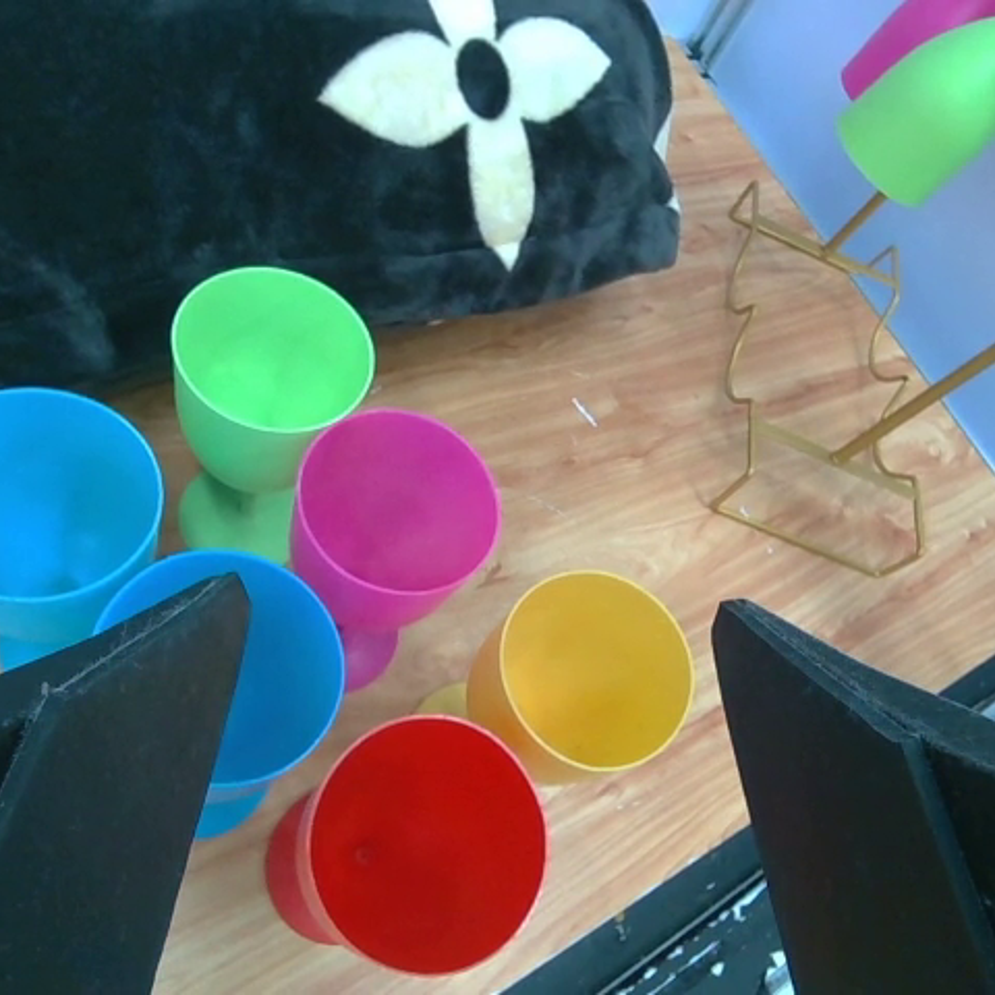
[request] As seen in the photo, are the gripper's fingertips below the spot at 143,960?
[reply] no
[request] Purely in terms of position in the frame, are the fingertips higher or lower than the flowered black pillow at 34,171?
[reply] lower
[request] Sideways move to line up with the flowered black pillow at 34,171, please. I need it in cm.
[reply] left: 18.2 centimeters
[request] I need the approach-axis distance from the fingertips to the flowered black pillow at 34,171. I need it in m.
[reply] roughly 0.221 meters
